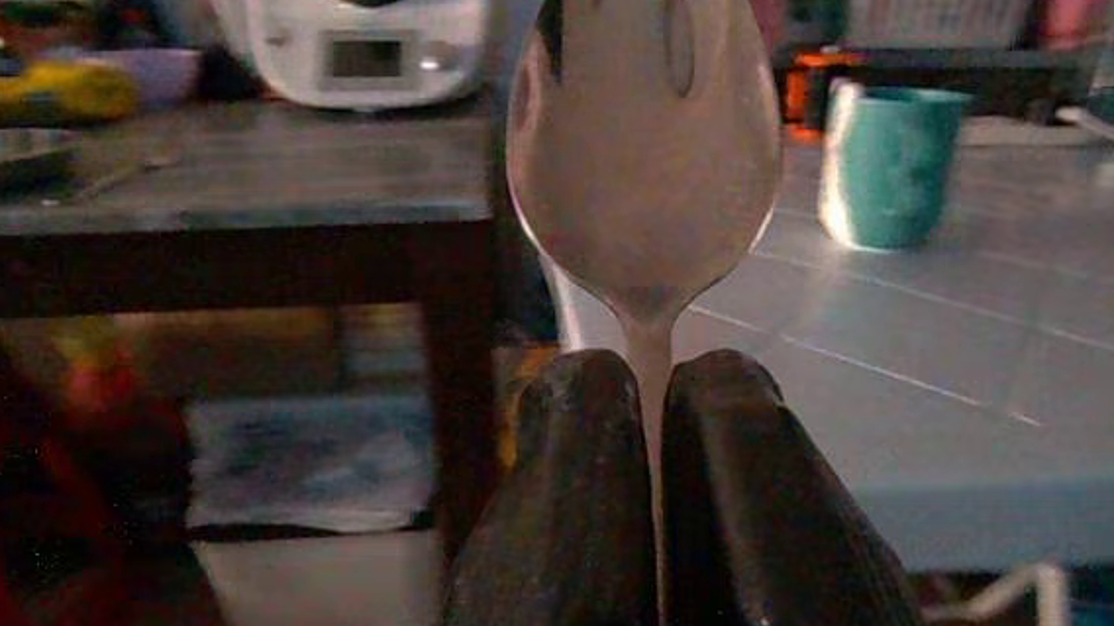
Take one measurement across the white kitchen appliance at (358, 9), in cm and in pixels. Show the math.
True span ≈ 29.2 cm
Edges: (248, 9), (493, 9)
Span in the image = 493 - 248 = 245 px
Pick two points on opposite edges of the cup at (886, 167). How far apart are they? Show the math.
True span ≈ 7.6 cm
Edges: (825, 161), (947, 174)
Span in the image = √((947 - 825)² + (174 - 161)²) = 123 px
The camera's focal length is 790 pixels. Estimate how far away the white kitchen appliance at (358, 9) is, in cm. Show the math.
Depth = focal length × true span / span in the image = 790 × 29.2 / 245 = 94.2 cm
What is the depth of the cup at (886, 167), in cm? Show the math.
Depth = focal length × true span / span in the image = 790 × 7.6 / 123 = 48.8 cm
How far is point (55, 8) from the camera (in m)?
1.003
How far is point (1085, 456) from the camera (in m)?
0.298
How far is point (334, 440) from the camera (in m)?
1.154
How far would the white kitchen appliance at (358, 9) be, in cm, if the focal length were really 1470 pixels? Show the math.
Depth = focal length × true span / span in the image = 1470 × 29.2 / 245 = 175.2 cm
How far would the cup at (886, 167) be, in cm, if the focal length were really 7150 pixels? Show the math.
Depth = focal length × true span / span in the image = 7150 × 7.6 / 123 = 441.8 cm
